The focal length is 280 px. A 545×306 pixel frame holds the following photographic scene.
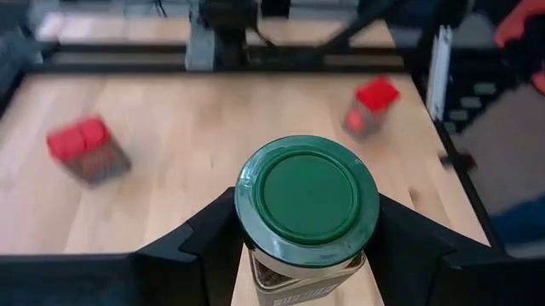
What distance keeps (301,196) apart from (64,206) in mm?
408

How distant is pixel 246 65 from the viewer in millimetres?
513

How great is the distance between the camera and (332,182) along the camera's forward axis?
0.086 m

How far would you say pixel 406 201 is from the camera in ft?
1.327

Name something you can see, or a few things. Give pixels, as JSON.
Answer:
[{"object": "round green-lidded glass jar", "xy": [307, 204]}]

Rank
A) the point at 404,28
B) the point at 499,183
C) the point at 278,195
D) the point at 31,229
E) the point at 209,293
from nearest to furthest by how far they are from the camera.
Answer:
the point at 209,293 → the point at 278,195 → the point at 31,229 → the point at 404,28 → the point at 499,183

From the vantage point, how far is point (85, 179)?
1.190 ft

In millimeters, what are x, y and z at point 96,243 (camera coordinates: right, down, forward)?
(-224, 111, 344)

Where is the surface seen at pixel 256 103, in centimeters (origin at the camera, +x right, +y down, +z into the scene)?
(-3.2, -9.2, 48.6)

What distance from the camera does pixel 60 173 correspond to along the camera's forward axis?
1.276 feet

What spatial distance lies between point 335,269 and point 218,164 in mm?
352

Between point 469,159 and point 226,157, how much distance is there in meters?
0.398

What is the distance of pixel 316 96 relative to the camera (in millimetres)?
504

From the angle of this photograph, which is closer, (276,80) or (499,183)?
(276,80)

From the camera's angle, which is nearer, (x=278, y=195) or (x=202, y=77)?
(x=278, y=195)

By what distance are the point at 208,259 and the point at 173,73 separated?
0.507 meters

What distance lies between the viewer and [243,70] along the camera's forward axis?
20.43 inches

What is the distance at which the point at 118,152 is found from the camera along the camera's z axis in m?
0.365
